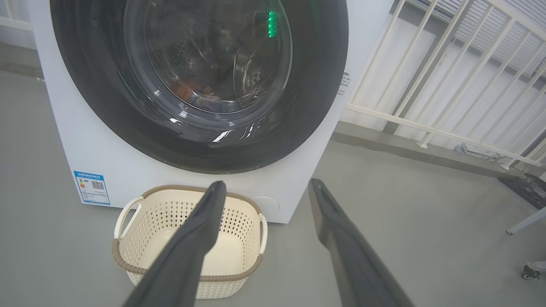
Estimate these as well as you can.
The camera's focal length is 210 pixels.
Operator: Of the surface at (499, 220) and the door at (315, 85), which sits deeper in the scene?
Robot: The surface at (499, 220)
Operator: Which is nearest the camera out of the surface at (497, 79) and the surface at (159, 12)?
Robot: The surface at (159, 12)
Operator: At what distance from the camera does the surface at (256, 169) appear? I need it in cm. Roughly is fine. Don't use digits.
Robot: Forty-six centimetres
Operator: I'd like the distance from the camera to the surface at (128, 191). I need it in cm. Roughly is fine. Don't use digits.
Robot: Fifty centimetres
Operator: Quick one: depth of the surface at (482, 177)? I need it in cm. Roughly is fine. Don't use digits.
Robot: One hundred fifty-nine centimetres
